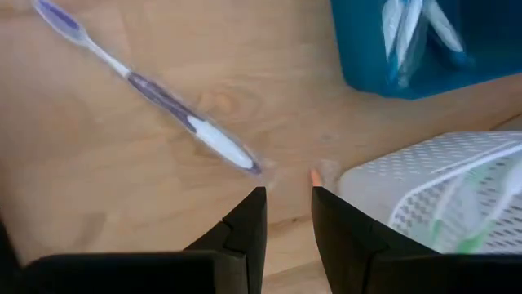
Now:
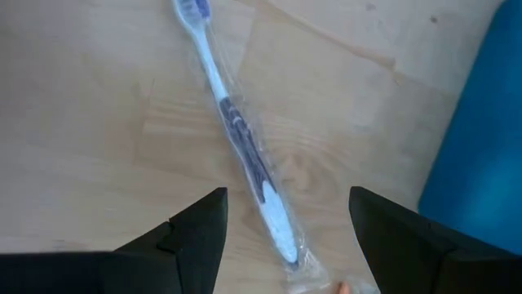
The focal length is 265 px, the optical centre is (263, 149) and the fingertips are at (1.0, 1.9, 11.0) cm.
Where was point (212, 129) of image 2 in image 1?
[135, 99]
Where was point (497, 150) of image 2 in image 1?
out of view
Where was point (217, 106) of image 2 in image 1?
[127, 82]
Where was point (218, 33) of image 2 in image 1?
[99, 35]
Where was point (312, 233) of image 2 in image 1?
[256, 140]
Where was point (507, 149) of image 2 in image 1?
out of view
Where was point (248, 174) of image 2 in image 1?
[175, 117]
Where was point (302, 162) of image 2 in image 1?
[215, 90]
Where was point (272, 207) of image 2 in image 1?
[205, 132]
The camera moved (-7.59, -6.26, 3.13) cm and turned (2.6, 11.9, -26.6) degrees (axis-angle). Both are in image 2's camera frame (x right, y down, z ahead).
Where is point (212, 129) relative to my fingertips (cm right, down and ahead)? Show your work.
In image 1: (135, 99)
Lens distortion: small
With the camera's turn undone = (135, 99) rotated by (-2.6, -11.9, 26.6) degrees = (102, 35)
Shift in x = 102 − 212 = -110 px
Pixels from centre = 102 − 263 = -161 px
Depth = (focal length × move right − pixels from centre × move ahead) / shift = (265 × (-7.59) − (-161) × 3.13) / (-110) = (-2011.35 − (-503.93)) / (-110) = -1507.42 / (-110) = 13.7 cm
Right of the camera = (x − centre x) × depth / focal length = (212 − 263) × 13.7 / 265 = -2.6 cm
Down from the camera = (y − centre y) × depth / focal length = (129 − 149) × 13.7 / 265 = -1.0 cm
From the fingertips = (right, down, depth) − fingertips = (-2.6, -1.0, 13.7) − (1.0, 1.9, 11.0) = (-3.6, -2.9, 2.7) cm
Between the fingers? no
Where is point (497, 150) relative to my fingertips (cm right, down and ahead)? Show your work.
In image 1: out of view, so can't triangulate
Depth ≈ 15.4 cm
Right of the camera ≈ 13.8 cm
Down from the camera ≈ 0.0 cm
From the fingertips = (right, down, depth) − fingertips = (13.8, 0.0, 15.4) − (1.0, 1.9, 11.0) = (12.8, -1.9, 4.4) cm
Between the fingers? no
